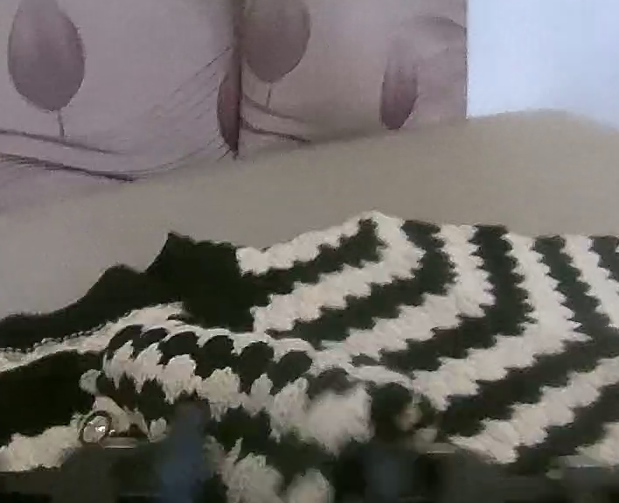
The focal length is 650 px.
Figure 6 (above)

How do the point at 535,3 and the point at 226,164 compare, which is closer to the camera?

point at 226,164

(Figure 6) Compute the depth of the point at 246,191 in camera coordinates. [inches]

17.5

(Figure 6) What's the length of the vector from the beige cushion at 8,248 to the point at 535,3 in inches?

19.4

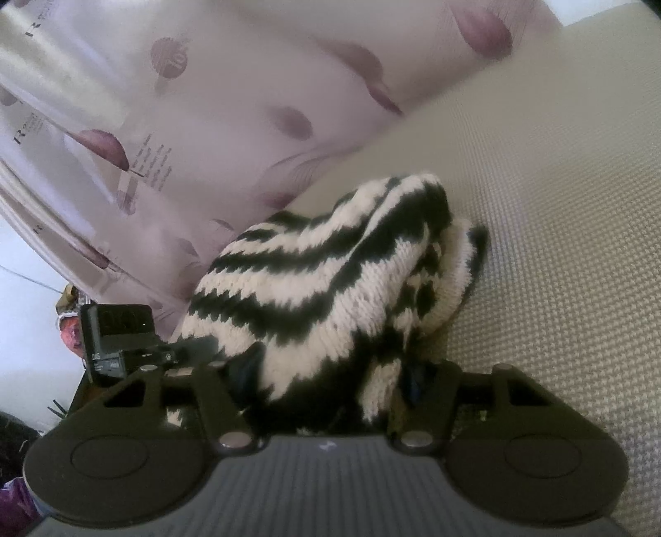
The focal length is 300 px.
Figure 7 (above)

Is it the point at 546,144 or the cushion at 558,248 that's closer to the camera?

cushion at 558,248

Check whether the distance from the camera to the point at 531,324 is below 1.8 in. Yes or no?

No

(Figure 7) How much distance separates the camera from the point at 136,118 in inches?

16.1

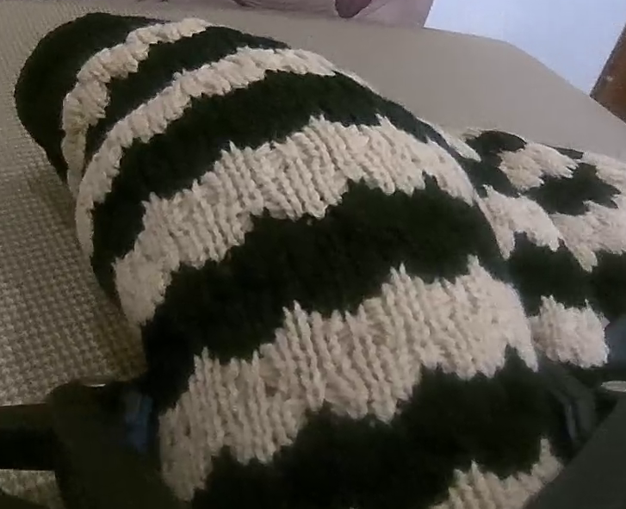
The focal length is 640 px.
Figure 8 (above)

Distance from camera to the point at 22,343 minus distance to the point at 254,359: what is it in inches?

2.5

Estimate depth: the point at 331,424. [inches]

3.8

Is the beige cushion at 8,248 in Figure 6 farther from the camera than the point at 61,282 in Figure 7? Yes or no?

No

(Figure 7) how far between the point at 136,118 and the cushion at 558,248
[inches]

22.9

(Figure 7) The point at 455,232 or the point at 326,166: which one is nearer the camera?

point at 455,232

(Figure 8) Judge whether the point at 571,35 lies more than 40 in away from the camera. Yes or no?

No

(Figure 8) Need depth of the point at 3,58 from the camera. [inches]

10.7

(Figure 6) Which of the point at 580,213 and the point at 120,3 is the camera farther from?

point at 580,213

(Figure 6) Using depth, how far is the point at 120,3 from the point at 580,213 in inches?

13.5

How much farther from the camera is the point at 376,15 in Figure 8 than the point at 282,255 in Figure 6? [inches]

5.7

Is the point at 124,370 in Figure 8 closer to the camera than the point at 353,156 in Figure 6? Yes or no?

Yes

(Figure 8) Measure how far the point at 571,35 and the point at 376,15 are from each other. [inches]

13.4

